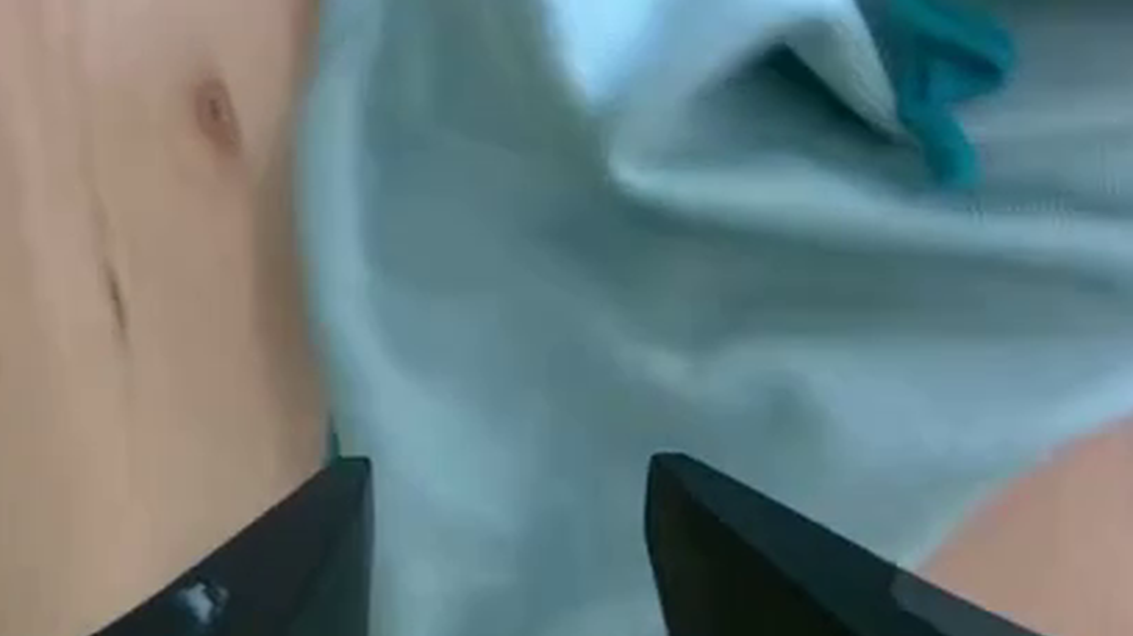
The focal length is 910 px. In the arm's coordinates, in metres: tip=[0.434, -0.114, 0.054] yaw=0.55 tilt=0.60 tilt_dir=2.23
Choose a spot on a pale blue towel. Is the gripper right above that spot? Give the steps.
Pale blue towel: at (731, 218)
Where the gripper would land: (528, 526)
Gap right in the picture: about 0.032 m
Gap up in the picture: about 0.047 m
Picture right, in the arm's axes = (cos(yaw), sin(yaw)) = (cos(0.55), sin(0.55)) = (0.853, 0.523)
Picture up, in the arm's axes = (-sin(yaw), cos(yaw)) = (-0.523, 0.853)
Move = gap right * picture right + gap up * picture up = 0.032 * (0.853, 0.523) + 0.047 * (-0.523, 0.853) = (0.003, 0.057) m
Target = tip + move = (0.434, -0.114) + (0.003, 0.057) = (0.437, -0.057) m
Distance to move = sqrt(0.003^2 + 0.057^2) = 0.057 m
Lined up (within 0.02 m)? 0.057 >= 0.02, so no
